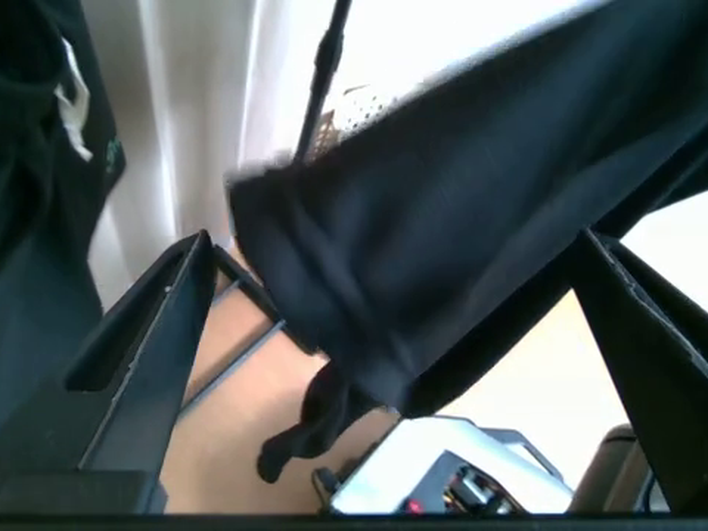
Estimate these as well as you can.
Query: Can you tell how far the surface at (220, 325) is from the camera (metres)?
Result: About 1.264 meters.
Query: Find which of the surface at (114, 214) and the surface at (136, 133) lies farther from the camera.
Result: The surface at (114, 214).
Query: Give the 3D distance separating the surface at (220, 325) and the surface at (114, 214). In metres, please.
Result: About 0.454 meters.
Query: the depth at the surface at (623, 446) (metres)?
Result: About 0.499 meters.
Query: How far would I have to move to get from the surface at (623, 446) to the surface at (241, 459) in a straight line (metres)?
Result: About 0.864 meters.
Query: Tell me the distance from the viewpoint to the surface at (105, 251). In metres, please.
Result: About 0.957 meters.
